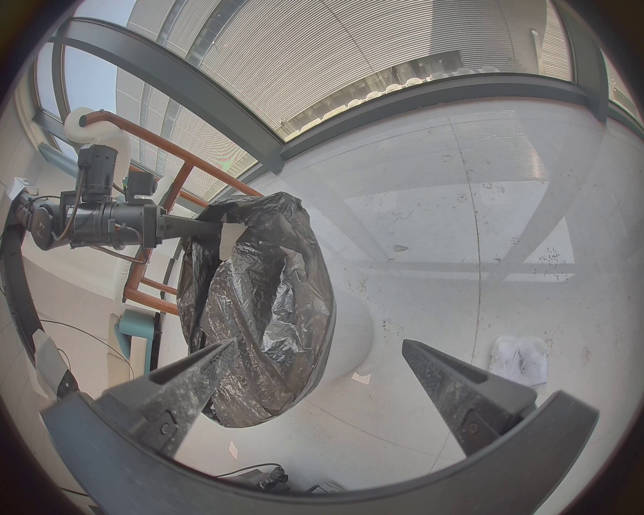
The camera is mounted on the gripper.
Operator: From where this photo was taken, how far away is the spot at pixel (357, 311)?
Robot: approx. 36 centimeters
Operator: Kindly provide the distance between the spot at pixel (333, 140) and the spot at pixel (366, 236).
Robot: approx. 52 centimeters
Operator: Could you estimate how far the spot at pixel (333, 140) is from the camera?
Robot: approx. 66 centimeters
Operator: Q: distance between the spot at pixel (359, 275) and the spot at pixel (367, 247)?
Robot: approx. 7 centimeters
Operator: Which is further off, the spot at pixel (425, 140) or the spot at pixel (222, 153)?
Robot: the spot at pixel (222, 153)
